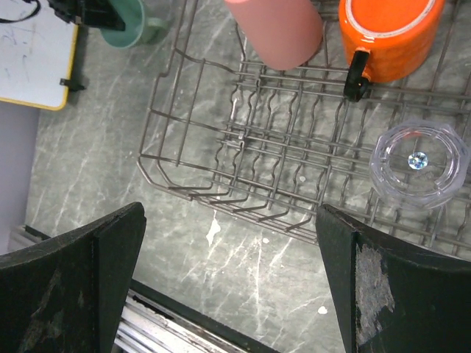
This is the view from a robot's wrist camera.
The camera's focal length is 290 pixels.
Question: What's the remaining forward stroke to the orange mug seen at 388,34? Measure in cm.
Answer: The orange mug seen at 388,34 is 16.2 cm ahead.

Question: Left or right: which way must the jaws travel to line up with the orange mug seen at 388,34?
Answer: I'd say right.

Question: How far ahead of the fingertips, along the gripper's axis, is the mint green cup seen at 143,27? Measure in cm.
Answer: 35.8 cm more.

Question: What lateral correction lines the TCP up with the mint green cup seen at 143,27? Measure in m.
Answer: 0.144 m left.

